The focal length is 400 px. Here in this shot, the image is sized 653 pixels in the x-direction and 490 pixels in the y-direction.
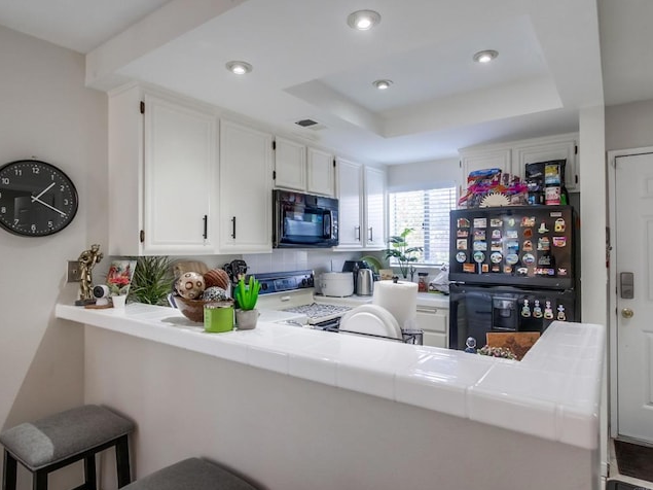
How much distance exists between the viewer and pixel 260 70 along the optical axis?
6.78ft

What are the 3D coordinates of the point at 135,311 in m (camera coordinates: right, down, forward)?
(-0.93, 0.32, 1.94)

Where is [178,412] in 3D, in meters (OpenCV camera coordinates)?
(-0.60, 0.67, 1.60)

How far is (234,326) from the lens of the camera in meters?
1.48

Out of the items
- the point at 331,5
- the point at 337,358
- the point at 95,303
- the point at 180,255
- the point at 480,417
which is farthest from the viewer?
the point at 180,255

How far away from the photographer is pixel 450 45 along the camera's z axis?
2.17 m

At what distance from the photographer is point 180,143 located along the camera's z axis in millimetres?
2383

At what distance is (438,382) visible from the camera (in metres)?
0.90

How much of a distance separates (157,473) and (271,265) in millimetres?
2191

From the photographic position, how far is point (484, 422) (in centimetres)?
84

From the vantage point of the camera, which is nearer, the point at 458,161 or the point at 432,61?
the point at 432,61

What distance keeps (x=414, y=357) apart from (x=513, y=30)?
5.89ft

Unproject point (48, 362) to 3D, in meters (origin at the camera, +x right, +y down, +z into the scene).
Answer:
(-1.46, 0.62, 2.10)

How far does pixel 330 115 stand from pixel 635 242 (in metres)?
2.31

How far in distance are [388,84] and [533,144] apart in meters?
1.37

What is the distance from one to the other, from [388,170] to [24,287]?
3.48 metres

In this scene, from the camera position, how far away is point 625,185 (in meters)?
2.82

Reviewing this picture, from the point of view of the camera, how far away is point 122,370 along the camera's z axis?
6.30 feet

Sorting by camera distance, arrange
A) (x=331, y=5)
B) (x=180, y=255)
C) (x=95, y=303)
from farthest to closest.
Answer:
(x=180, y=255) → (x=95, y=303) → (x=331, y=5)

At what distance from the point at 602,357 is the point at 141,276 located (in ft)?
7.41

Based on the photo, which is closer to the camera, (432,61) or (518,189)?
(432,61)

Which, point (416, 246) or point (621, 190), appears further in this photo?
point (416, 246)

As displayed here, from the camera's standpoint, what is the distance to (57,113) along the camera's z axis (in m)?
2.13
